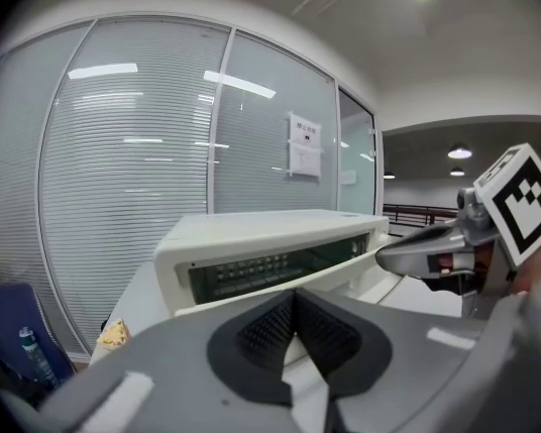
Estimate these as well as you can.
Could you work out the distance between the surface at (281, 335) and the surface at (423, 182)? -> 644.6 cm
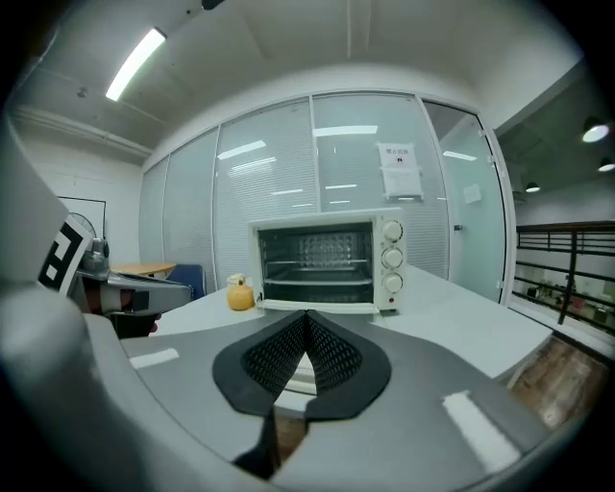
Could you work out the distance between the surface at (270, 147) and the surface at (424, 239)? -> 152.5 cm
